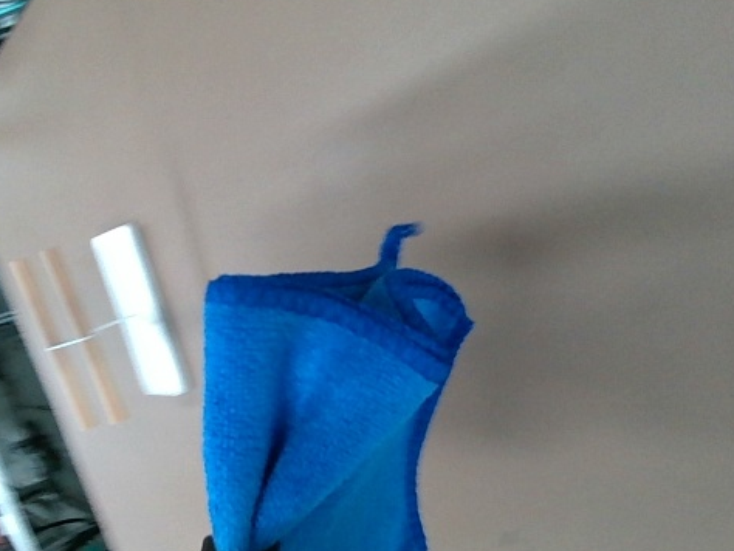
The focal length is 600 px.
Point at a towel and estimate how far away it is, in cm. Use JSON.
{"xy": [327, 364], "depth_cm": 15.6}
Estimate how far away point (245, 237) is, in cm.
62.6
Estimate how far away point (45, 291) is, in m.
1.053
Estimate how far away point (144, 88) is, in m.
0.663
